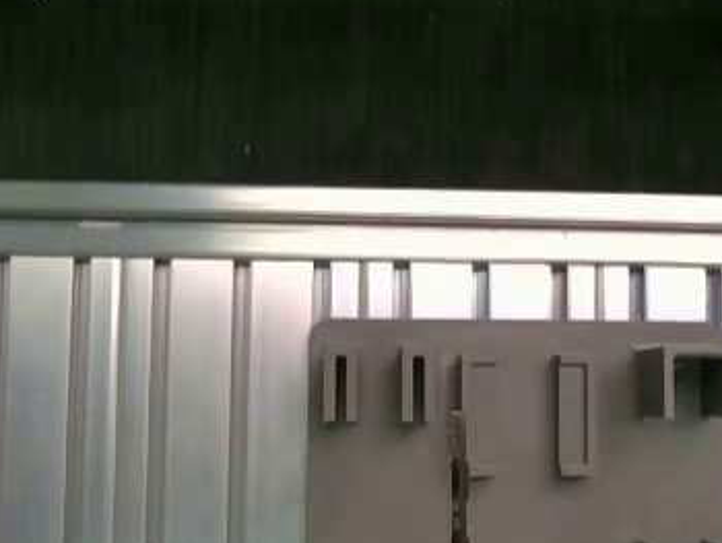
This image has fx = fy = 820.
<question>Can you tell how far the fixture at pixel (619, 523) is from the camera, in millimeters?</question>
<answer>381mm</answer>
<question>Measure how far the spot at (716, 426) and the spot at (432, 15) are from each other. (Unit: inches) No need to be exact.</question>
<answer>39in</answer>
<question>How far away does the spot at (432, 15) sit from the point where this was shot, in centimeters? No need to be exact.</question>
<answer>127cm</answer>
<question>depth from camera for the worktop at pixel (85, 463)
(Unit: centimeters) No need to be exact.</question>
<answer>40cm</answer>
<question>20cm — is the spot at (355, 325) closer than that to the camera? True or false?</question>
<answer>false</answer>
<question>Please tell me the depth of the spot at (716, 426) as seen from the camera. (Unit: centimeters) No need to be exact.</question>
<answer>39cm</answer>
